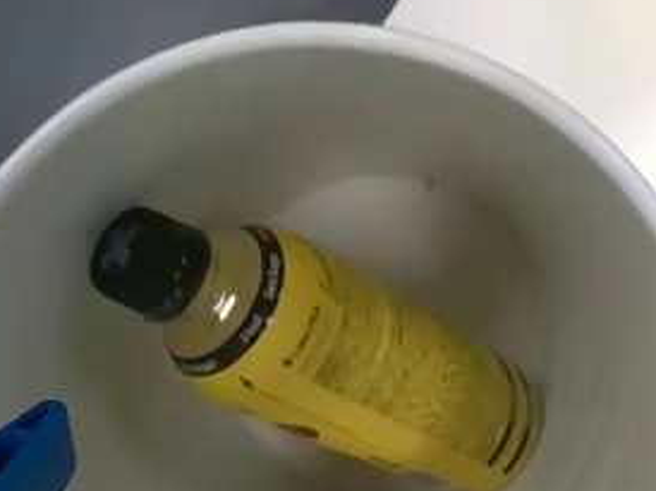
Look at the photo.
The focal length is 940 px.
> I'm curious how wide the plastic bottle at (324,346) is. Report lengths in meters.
0.061 m
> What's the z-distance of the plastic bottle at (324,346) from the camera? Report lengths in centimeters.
31.2 cm
